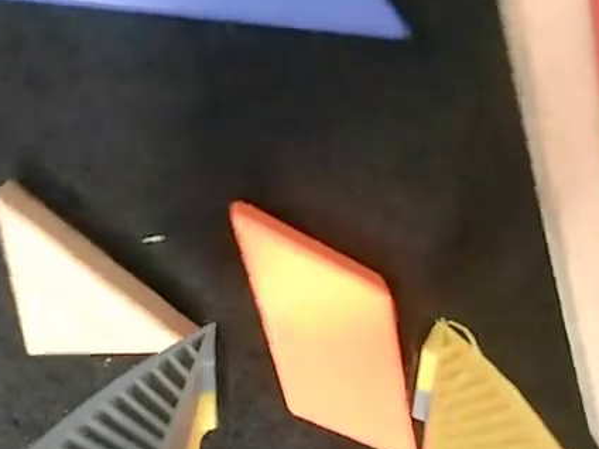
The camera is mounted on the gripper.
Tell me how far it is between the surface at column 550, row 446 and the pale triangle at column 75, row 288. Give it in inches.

3.3in

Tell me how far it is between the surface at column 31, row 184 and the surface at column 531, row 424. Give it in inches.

3.7in

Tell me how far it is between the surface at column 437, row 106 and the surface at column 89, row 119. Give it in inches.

2.4in

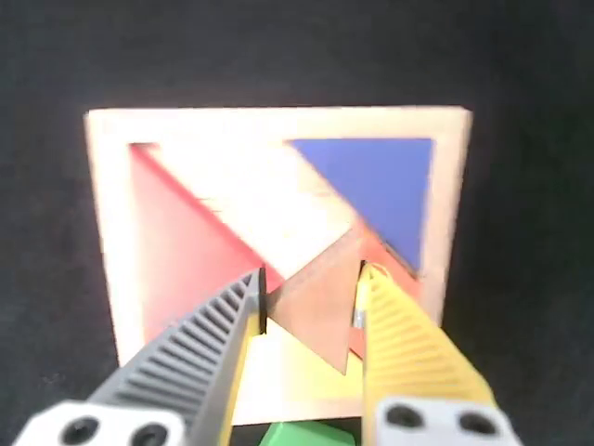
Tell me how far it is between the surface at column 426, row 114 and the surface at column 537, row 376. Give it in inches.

4.9in

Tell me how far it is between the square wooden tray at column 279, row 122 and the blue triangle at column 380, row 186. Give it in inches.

1.6in

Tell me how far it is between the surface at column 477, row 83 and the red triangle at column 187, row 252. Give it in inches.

4.5in

